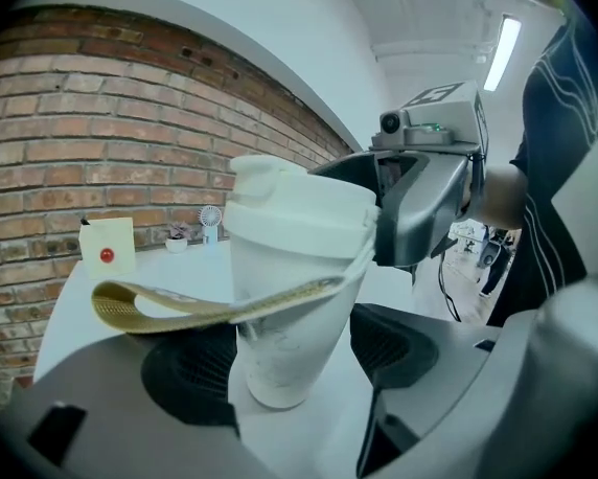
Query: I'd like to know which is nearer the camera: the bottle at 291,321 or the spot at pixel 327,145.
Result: bottle at 291,321
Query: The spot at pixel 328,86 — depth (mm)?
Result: 583
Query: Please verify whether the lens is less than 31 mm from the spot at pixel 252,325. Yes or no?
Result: No
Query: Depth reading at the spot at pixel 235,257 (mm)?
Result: 62
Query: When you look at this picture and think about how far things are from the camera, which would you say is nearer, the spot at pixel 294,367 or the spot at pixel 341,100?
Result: spot at pixel 294,367
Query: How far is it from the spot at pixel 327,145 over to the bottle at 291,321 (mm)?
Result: 1133
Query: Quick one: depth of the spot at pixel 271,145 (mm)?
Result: 610
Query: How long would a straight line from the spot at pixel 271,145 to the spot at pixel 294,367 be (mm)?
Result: 726
